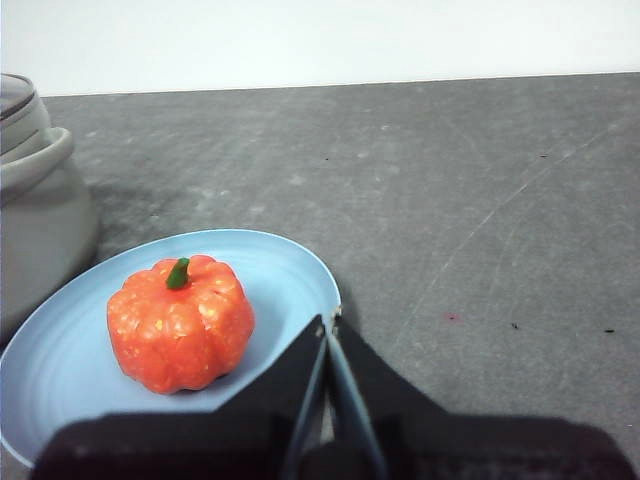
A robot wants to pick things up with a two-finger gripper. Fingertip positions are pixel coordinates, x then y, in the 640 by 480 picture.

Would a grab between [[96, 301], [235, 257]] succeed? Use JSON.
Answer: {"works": false, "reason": "slips"}

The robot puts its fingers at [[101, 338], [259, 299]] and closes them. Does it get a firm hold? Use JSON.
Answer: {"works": true}

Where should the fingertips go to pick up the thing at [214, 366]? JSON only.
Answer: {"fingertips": [[97, 349], [254, 286]]}

